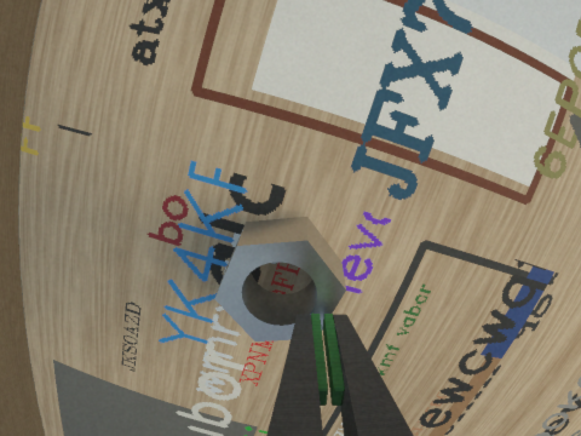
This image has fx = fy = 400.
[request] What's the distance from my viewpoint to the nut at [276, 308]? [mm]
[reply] Roughly 121mm.
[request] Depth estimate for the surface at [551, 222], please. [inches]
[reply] Somewhere near 4.6in.
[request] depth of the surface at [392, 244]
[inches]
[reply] Depth: 4.7in.
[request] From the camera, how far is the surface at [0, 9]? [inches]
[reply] That's 31.9in.
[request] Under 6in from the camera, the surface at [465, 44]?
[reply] Yes
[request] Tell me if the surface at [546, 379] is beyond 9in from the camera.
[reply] No
